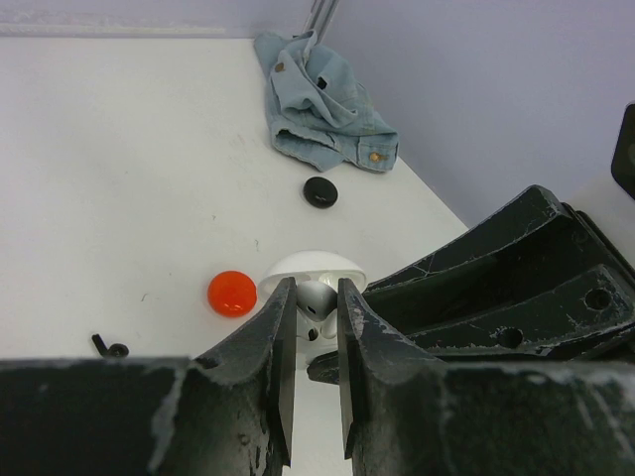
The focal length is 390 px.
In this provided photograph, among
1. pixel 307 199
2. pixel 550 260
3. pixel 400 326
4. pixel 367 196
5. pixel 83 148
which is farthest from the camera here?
pixel 367 196

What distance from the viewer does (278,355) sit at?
0.079 m

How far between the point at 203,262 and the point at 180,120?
8.77 inches

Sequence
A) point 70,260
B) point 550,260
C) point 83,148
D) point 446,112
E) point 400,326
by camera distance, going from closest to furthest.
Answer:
point 550,260 → point 400,326 → point 70,260 → point 83,148 → point 446,112

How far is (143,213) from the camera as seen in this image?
16.07 inches

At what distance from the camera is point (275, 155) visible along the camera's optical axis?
1.825 ft

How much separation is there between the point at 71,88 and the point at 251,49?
336 mm

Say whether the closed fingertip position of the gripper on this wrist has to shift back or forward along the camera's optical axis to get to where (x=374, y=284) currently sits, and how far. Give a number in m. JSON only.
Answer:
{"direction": "forward", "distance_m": 0.026}

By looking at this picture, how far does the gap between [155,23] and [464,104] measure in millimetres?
515

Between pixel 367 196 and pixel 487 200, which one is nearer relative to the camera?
pixel 367 196

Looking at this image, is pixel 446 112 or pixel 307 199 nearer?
pixel 307 199

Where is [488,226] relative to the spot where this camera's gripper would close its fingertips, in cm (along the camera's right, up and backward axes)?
(7.7, 2.4, -2.4)

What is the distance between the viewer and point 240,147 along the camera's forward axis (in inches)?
21.06

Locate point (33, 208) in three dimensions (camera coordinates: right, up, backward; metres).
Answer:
(-0.274, 0.027, -0.360)

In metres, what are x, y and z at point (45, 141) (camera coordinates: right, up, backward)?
(-0.297, 0.103, -0.409)

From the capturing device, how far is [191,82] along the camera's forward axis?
0.573 m

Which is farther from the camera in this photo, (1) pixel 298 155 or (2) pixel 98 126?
(1) pixel 298 155

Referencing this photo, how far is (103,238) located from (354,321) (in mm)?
353

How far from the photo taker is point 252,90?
625 mm

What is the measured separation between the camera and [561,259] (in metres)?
0.159

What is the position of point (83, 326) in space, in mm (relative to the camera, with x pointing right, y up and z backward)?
(-200, -75, -320)

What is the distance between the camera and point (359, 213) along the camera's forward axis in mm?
560

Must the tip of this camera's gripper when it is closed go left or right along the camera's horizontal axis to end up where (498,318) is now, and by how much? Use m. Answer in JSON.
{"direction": "right", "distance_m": 0.071}

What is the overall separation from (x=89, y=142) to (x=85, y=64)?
0.473 ft

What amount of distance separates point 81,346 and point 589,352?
0.343m

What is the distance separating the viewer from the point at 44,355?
29.7cm

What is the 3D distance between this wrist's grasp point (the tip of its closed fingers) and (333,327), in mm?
18
